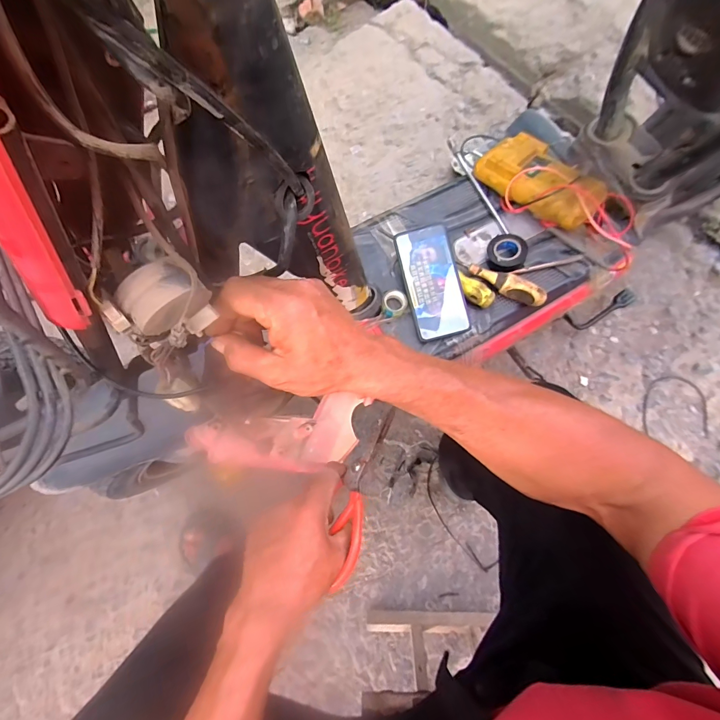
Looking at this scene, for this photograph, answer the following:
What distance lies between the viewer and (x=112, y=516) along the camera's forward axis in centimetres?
81.6

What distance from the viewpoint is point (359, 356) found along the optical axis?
29.0 centimetres

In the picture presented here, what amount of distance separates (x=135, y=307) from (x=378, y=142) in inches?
43.46

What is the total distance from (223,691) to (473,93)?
1.496 m

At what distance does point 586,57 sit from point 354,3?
0.845m

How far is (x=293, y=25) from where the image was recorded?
128.2cm

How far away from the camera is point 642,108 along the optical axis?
112.6 centimetres

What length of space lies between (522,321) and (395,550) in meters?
0.546

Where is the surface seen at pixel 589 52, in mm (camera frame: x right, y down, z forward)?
(741, -993, 1205)

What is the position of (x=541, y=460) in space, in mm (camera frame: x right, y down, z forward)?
(147, 81, 302)

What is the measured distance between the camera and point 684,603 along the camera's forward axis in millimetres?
229

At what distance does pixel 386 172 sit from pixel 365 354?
93.3 centimetres

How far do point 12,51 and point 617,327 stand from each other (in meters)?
1.157

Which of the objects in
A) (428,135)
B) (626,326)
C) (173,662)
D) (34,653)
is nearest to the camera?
(173,662)

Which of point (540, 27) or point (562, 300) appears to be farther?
point (540, 27)

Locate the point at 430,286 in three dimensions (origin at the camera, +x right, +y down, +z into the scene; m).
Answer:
(0.101, -0.105, 0.535)

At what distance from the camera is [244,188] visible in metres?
0.235

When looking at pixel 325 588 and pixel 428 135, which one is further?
pixel 428 135

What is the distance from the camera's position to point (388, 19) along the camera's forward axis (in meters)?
1.243

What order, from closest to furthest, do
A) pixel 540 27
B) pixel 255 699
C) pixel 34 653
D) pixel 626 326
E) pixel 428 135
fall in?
pixel 255 699 < pixel 34 653 < pixel 626 326 < pixel 428 135 < pixel 540 27

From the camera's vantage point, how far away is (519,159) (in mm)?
580

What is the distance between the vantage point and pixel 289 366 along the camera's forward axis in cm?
27.4

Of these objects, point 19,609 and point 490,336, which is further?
point 19,609
